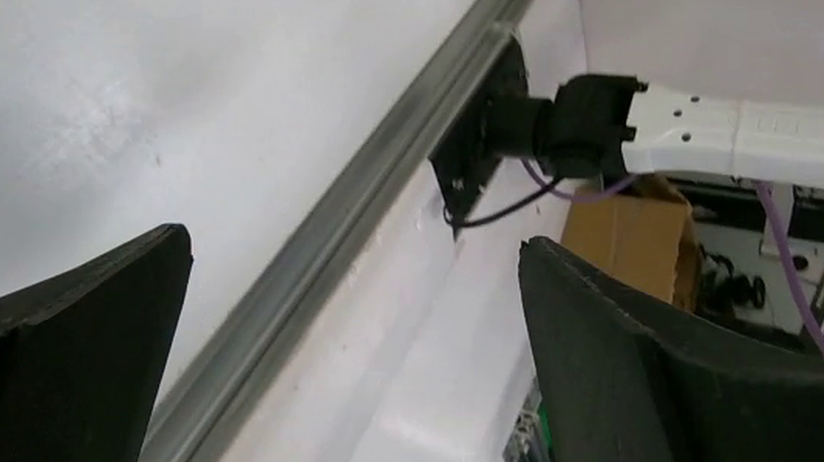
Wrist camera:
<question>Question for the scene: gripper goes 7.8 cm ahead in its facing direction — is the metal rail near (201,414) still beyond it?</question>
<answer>No</answer>
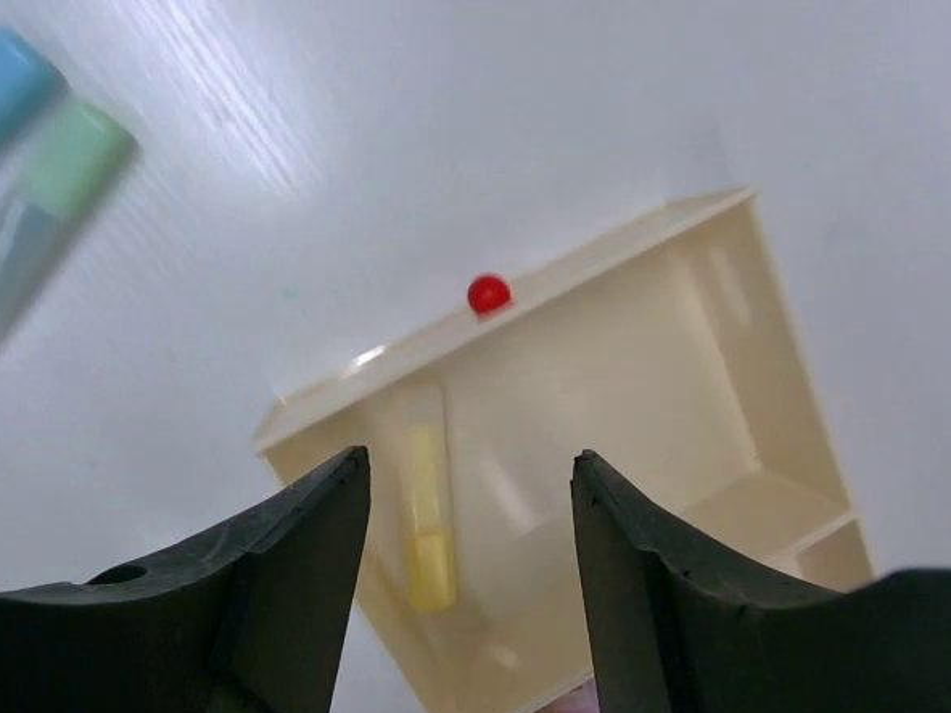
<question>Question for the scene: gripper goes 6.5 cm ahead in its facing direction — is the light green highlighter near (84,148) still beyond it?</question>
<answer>Yes</answer>
